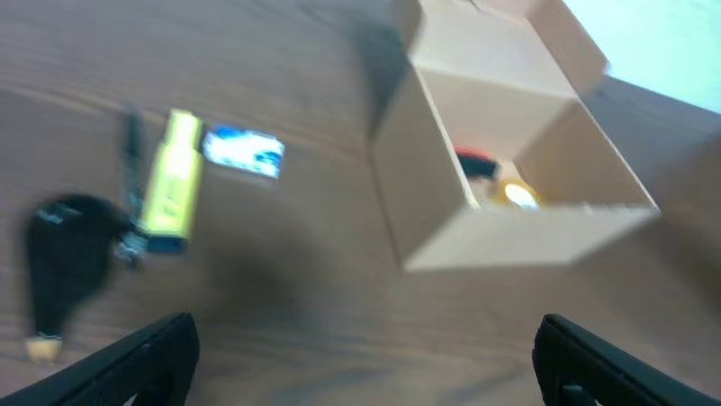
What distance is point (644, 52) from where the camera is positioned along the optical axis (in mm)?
681

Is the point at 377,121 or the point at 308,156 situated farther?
the point at 377,121

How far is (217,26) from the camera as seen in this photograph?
1.260 feet

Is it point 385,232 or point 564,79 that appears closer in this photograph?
point 385,232

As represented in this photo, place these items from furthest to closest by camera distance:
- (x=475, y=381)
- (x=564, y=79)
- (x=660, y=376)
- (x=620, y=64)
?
(x=620, y=64) → (x=564, y=79) → (x=475, y=381) → (x=660, y=376)

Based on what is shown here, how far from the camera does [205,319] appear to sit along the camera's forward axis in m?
0.225

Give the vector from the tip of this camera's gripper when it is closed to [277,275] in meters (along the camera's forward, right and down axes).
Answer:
(0.162, -0.060, 0.017)

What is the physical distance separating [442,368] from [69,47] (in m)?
0.393

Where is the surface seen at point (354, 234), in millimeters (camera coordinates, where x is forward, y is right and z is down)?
(298, -8, 25)

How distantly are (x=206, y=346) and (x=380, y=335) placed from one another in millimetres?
113

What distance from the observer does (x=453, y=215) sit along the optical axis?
23.3 cm

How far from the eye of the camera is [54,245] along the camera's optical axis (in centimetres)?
20.5

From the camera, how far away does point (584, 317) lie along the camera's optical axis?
0.334 meters

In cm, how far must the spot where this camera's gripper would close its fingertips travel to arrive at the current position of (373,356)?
16.9

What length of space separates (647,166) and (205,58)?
0.620 m

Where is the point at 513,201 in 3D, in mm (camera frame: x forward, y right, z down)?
(363, 148, -2)

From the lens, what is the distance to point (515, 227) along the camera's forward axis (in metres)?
0.268

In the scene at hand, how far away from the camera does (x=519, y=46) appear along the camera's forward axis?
1.229 ft

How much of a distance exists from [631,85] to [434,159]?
28.01 inches

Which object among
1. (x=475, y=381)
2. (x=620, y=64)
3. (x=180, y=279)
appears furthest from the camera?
(x=620, y=64)

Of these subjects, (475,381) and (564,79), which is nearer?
(475,381)

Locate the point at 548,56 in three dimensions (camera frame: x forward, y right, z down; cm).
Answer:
(38.3, 19.4, -15.4)

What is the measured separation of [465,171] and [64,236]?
1.043 ft

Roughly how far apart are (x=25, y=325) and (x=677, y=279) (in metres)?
0.585

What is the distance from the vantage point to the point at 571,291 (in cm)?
34.8

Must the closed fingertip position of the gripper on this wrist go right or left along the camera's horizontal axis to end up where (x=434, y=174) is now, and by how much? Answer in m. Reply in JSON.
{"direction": "right", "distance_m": 0.049}

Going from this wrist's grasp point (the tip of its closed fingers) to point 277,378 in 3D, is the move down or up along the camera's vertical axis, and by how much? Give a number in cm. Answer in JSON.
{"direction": "down", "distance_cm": 7.3}
